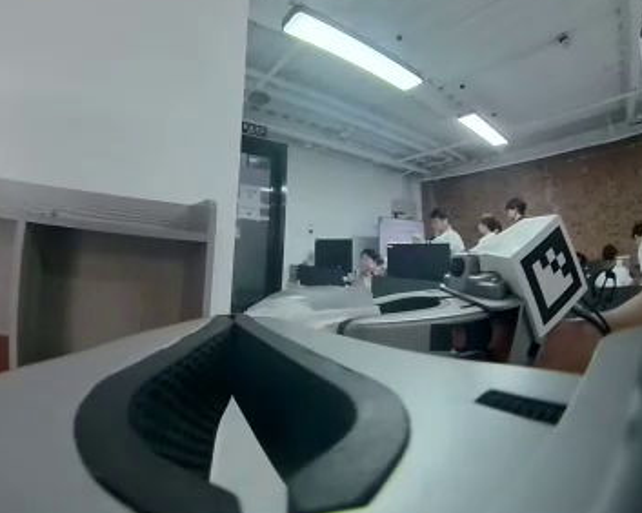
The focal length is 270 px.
Find the depth of point (195, 377). Use a full sentence.
From the lens, point (195, 377) is about 0.09 m away.
What's the distance to point (220, 321) from the camera position? Use a full sentence.
Point (220, 321) lies at roughly 0.11 m from the camera.
Range to point (286, 86)? Use a full sentence.
Point (286, 86) sits 2.26 m from the camera.
